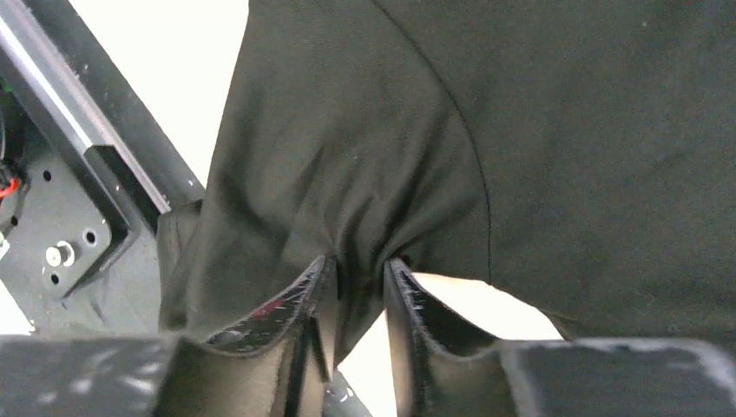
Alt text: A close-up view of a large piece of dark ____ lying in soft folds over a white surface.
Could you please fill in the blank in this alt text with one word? Fabric
Where along the depth axis is the black cloth near (538, 130), counting from the camera, in metres? Number only. 0.13
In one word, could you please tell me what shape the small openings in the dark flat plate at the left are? Round
Say the depth of pixel (551, 141). Report lengths in metres. Number only. 0.13
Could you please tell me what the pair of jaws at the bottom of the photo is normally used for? They are normally used for gripping and holding objects.
